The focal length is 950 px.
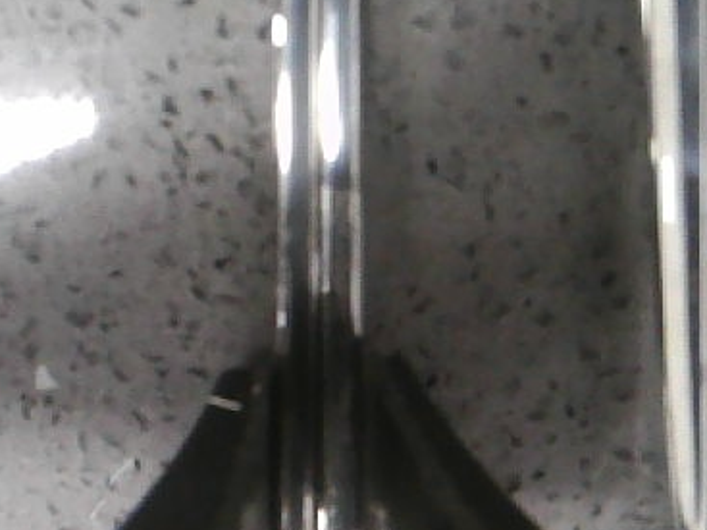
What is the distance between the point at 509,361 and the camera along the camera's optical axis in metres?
0.127

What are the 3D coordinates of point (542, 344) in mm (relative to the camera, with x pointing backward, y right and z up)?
(-127, 25, -10)

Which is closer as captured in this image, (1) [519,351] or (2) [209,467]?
(2) [209,467]

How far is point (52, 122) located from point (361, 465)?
0.183 feet

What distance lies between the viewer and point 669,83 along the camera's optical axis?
11.5 cm

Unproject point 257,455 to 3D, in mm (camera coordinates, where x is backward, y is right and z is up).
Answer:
(-94, -9, -18)

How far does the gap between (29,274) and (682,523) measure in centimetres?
9.5

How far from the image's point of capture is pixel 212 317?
118 millimetres

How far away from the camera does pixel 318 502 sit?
125 mm

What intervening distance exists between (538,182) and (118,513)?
6.9 cm

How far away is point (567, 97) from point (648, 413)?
0.151ft

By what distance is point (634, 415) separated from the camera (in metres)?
0.133

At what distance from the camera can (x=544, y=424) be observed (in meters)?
0.131

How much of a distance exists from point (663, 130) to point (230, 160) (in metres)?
0.053

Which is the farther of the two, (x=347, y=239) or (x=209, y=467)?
(x=347, y=239)

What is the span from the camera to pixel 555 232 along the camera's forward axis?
0.121m

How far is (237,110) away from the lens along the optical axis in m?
0.109

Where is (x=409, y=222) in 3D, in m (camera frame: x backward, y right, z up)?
(-0.118, 0.007, 0.005)

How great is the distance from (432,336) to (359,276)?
0.014 metres

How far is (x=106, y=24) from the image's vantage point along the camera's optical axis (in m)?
0.103
